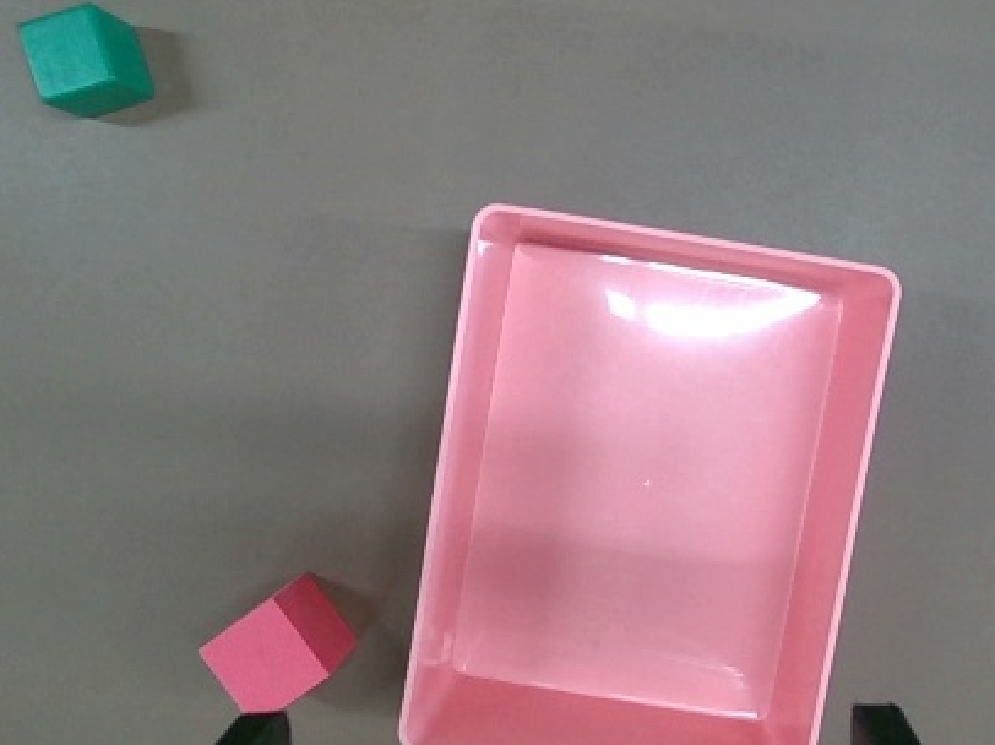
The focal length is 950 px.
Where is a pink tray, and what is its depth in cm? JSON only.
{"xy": [665, 393], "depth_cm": 62.3}
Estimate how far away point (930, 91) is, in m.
0.605
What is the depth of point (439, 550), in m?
0.567
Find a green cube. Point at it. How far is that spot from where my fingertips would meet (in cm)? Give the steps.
Where the fingertips would meet: pixel (573, 724), depth ≈ 16.4 cm
Green cube: pixel (82, 50), depth ≈ 56.7 cm
Ahead = object depth - fingertip depth = 56.7 - 16.4 = 40.3 cm
Right of the fingertips ≈ -32.3 cm
Down from the fingertips ≈ -25.8 cm
Distance = √(ahead² + right² + down²) = √(40.3² + (-32.3)² + (-25.8)²) = 57.7 cm
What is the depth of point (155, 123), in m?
0.616
